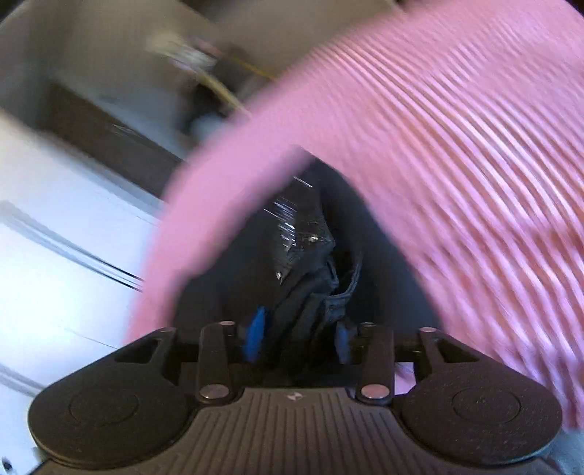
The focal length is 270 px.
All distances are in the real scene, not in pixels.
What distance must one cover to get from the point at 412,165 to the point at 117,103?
304.3 centimetres

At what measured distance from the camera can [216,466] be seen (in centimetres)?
3.5

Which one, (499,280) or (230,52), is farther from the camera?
(230,52)

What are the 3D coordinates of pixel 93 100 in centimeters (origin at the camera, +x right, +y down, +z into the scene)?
(-221.2, -161.9, 200.3)

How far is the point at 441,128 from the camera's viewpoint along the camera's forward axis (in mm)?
205

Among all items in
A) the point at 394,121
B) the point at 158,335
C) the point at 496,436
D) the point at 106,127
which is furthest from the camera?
the point at 106,127

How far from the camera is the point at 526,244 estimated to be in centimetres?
12.8

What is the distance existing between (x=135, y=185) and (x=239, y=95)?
6.510 ft

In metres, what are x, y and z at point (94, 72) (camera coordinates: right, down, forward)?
(-1.983, -1.734, 1.679)

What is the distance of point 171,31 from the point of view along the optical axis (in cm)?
129.0

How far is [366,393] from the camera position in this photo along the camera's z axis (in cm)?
5.6

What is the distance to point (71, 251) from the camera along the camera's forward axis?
120.1 centimetres

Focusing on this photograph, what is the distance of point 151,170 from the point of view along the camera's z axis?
9.277 ft

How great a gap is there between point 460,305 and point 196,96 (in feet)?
7.312

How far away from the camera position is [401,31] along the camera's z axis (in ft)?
1.021

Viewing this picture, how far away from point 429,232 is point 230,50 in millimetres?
2109

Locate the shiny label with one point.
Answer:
(296, 225)

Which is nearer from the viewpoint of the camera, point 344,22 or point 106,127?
point 344,22
